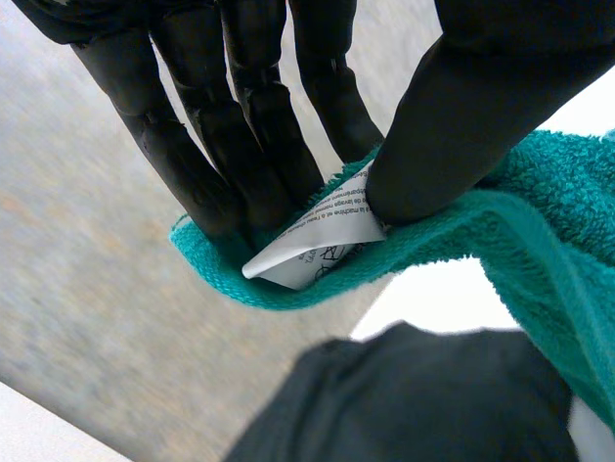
[request] From the camera's point of view, is pixel [488, 428] or pixel [201, 381] farther away?
[reply] That's pixel [201, 381].
[request] How much larger is the depth of pixel [464, 268] than that of pixel [553, 437]?
[reply] Pixel [464, 268] is farther by 30.7 centimetres.
[request] please estimate depth for pixel [502, 311]
[reply] Maybe 50.4 centimetres.
[request] Estimate the camera's range to pixel [128, 361].
[reply] 64.2 centimetres from the camera.
[request] Give me the range from the camera to pixel [97, 342].
[reply] Approximately 62.4 centimetres.
[request] Calculate the distance from pixel [201, 381] to pixel [502, 311].
[reply] Approximately 50.6 centimetres.
